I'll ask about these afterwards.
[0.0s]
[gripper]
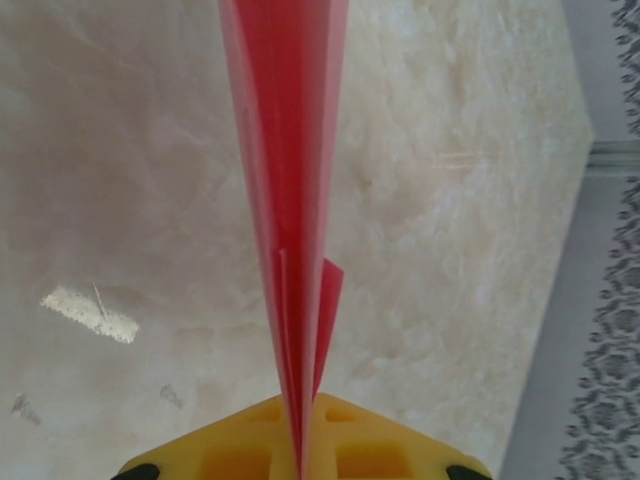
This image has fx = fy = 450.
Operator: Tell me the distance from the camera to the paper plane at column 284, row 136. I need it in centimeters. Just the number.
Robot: 7.1
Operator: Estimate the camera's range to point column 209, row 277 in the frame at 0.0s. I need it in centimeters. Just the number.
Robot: 18.8
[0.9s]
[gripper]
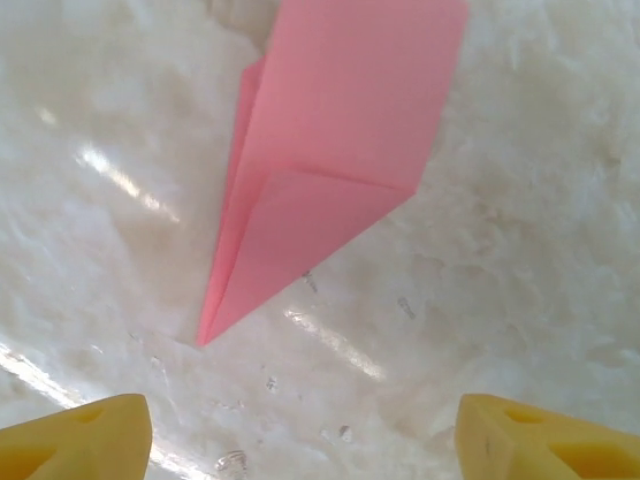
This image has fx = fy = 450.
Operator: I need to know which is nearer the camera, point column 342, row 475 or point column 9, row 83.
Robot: point column 9, row 83
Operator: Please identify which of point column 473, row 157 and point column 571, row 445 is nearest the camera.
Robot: point column 571, row 445
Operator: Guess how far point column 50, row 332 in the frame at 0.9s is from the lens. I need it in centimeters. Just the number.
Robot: 19.4
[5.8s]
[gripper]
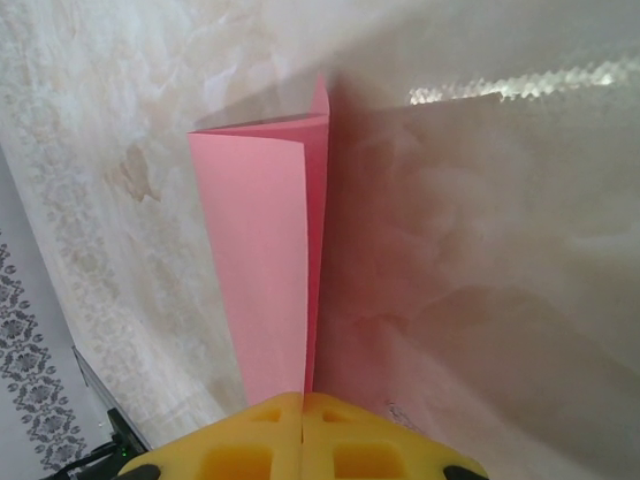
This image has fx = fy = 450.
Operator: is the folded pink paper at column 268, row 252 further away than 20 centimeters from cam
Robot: No.
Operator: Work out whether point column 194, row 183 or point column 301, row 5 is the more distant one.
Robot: point column 194, row 183
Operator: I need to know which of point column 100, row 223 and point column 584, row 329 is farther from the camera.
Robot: point column 100, row 223
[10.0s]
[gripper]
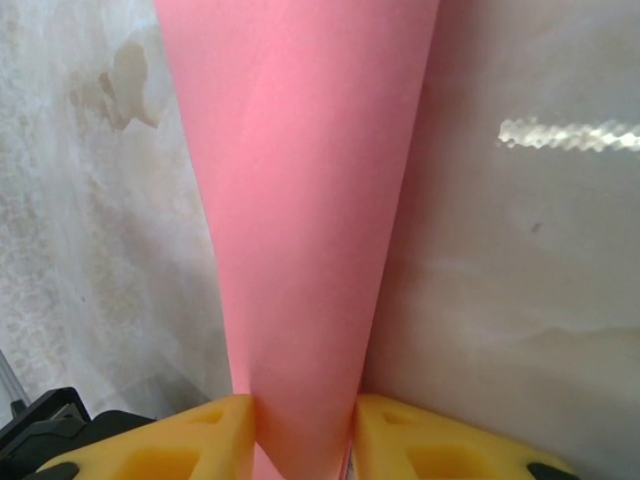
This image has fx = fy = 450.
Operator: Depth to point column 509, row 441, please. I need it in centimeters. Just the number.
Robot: 7.0
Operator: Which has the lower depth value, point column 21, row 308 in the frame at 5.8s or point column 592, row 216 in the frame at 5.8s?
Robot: point column 592, row 216 in the frame at 5.8s
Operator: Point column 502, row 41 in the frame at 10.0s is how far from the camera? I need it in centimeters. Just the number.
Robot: 6.2
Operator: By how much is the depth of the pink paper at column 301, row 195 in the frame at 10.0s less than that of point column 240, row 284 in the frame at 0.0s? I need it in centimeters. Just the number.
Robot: 12.4
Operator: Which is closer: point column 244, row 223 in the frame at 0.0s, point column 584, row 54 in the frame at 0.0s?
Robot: point column 244, row 223 in the frame at 0.0s
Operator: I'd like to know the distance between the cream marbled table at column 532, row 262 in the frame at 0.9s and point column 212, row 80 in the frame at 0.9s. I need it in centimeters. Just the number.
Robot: 19.6
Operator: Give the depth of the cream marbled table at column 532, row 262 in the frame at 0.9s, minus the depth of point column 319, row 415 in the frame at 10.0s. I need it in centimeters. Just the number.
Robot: 16.8
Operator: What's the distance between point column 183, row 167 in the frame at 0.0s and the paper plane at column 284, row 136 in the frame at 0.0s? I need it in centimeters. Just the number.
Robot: 11.2
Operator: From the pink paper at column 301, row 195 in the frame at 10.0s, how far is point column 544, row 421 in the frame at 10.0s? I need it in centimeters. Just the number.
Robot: 5.1
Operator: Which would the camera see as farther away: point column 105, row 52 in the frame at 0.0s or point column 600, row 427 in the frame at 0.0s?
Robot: point column 600, row 427 in the frame at 0.0s
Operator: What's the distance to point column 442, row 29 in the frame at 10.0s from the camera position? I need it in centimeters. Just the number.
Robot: 6.7
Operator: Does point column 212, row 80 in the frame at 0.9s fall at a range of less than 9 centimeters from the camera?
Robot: No.
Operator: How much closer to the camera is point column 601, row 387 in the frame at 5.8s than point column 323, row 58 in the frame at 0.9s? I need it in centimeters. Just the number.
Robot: 14.5
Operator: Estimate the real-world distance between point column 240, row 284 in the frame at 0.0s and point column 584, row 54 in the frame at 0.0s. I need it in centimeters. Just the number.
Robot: 49.9
